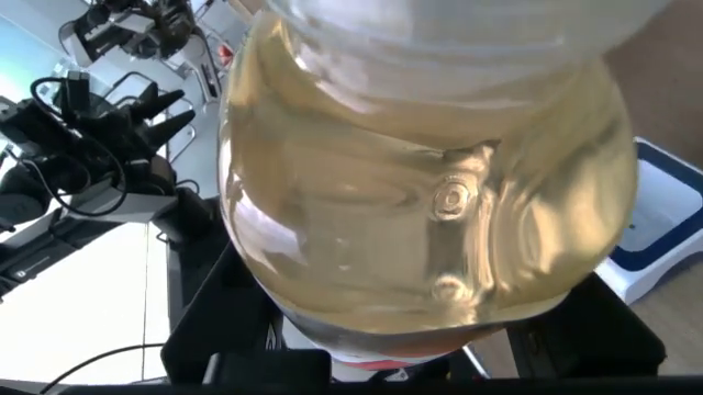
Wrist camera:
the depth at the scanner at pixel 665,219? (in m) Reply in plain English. From the lens, the scanner at pixel 665,219 is about 0.280m away.
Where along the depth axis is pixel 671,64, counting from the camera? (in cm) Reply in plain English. The range from the camera to pixel 671,64 is 40.0cm.
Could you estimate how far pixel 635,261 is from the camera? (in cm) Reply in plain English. The camera sees pixel 635,261 at a depth of 28.3cm.
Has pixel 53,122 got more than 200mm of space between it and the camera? Yes
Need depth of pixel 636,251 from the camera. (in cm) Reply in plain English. From where the picture was taken, pixel 636,251 is about 28.3cm away.
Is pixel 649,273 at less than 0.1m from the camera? No
